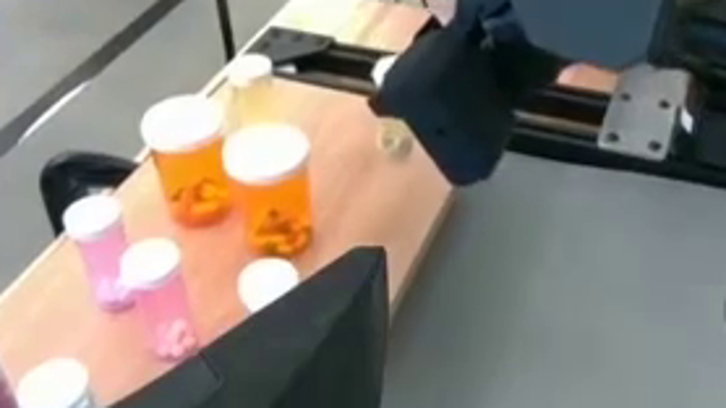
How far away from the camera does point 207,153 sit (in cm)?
48.8

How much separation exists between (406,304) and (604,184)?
0.175 meters

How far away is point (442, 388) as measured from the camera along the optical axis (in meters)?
0.480

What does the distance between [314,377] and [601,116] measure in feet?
1.950

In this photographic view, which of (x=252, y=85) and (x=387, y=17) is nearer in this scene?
(x=252, y=85)

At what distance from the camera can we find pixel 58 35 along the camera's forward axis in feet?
7.852

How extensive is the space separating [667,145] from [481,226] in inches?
5.93

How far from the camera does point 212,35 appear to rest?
2.354 meters

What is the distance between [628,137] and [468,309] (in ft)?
0.616

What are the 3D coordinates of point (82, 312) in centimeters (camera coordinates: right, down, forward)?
(-14.6, 5.6, 48.2)

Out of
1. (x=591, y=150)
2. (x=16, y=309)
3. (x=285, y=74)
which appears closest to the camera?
(x=16, y=309)

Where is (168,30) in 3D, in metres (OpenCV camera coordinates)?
(-0.520, -0.478, 2.375)

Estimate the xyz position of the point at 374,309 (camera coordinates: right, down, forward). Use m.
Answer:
(0.002, 0.012, 0.096)

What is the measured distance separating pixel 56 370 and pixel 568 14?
0.254 metres

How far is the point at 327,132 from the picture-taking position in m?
0.586

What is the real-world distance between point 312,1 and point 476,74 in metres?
0.463

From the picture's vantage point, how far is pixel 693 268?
20.65 inches

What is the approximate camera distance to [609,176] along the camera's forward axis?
0.594 metres

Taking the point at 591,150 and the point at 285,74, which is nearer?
the point at 591,150

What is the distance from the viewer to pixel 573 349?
0.489 m

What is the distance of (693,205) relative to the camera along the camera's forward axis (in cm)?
56.6

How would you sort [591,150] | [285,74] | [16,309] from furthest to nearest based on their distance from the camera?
[285,74] > [591,150] > [16,309]
